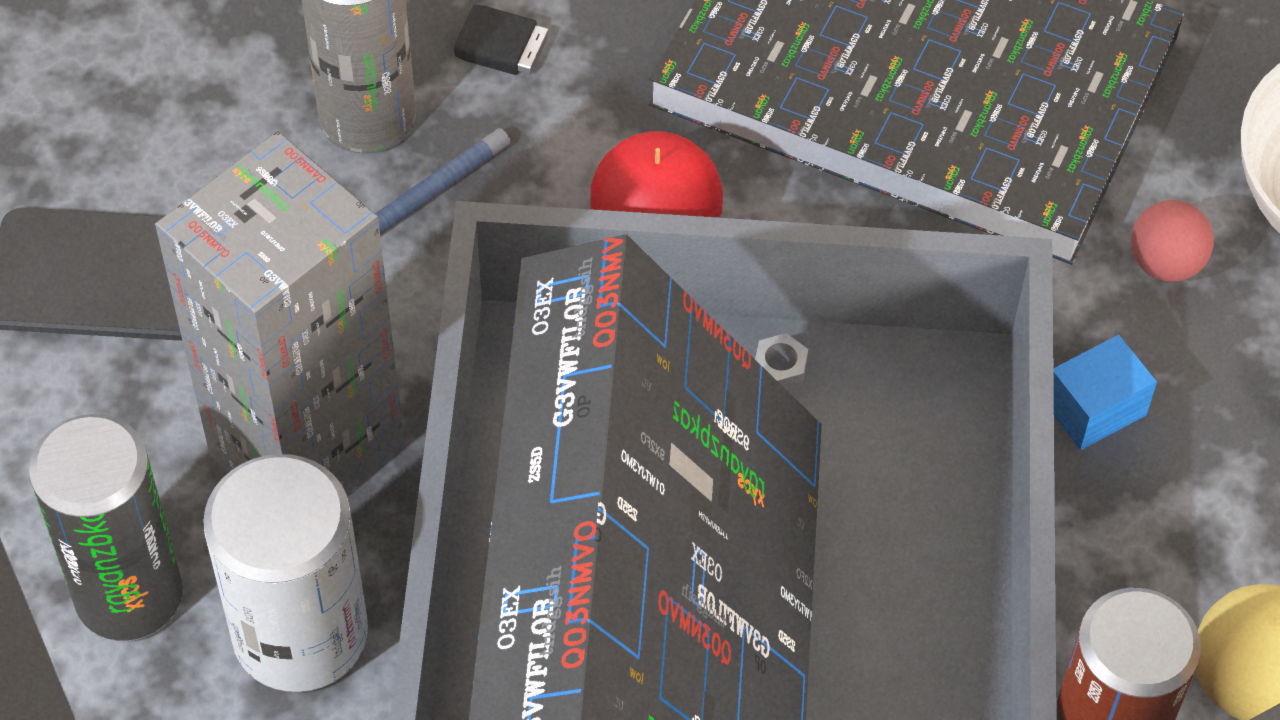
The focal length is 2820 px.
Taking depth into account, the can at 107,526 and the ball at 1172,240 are 0.56 m apart.
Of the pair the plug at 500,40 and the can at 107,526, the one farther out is the plug.
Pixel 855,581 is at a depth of 1.39 m.
